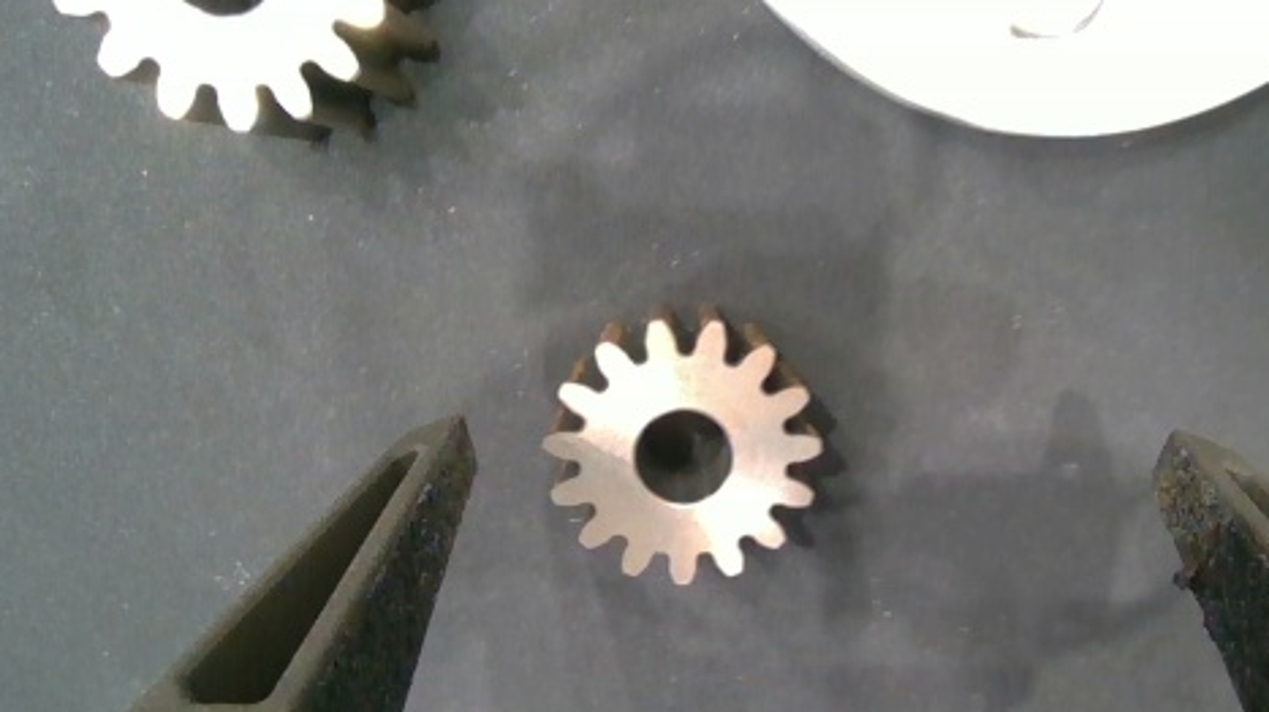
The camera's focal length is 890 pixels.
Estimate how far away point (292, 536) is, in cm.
15.8
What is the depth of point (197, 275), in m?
0.143
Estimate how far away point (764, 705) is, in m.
0.178
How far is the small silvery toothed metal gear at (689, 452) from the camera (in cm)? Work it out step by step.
Physical size: about 4.5 cm
Edges: (579, 364), (781, 525)
Size in pixels = sqrt((781 - 579)^2 + (525 - 364)^2) = 258 px
Depth = focal length * physical size / size in pixels = 890 * 4.5 / 258 = 15.5 cm
